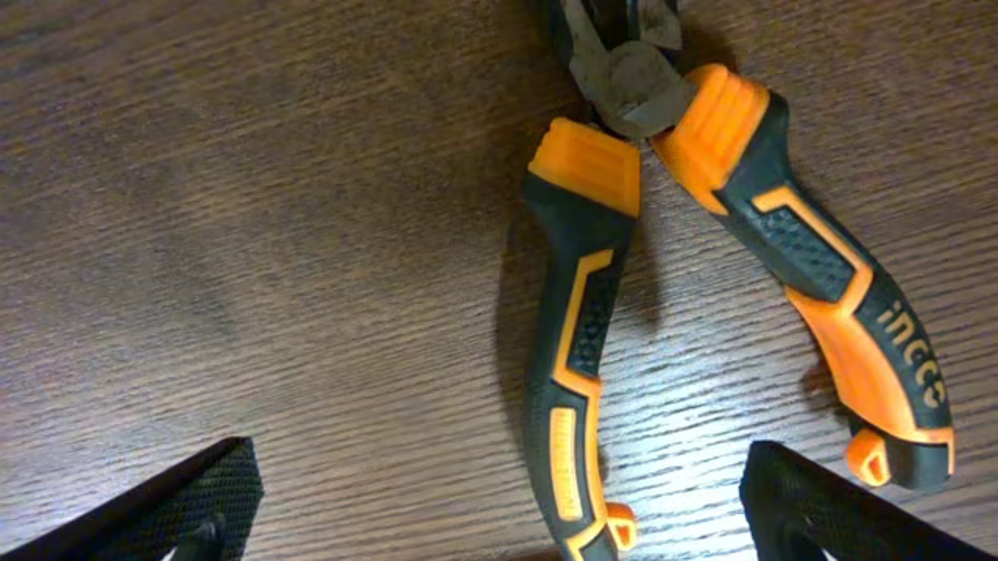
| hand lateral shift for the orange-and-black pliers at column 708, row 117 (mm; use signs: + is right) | 37 |
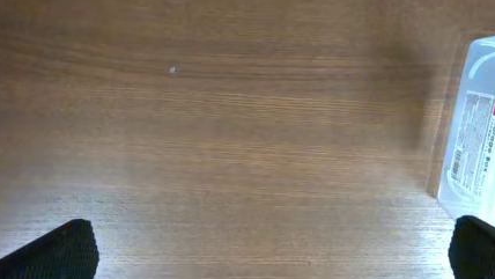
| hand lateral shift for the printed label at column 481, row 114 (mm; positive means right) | 162 |
